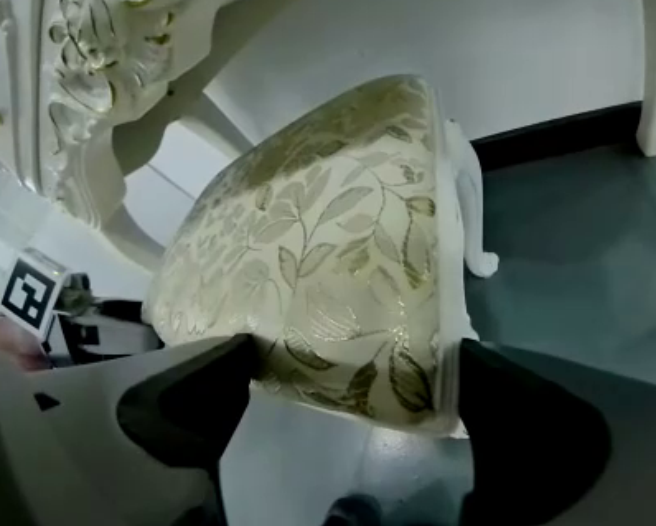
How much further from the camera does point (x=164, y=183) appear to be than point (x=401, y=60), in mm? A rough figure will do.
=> 673 mm.
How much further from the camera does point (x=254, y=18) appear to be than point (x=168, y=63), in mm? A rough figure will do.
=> 189 mm.
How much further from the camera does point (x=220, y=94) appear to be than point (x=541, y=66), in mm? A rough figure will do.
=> 250 mm.
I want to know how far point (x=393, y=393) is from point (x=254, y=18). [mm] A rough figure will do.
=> 470 mm.
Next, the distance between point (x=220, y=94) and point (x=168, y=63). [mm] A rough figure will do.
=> 595 mm.
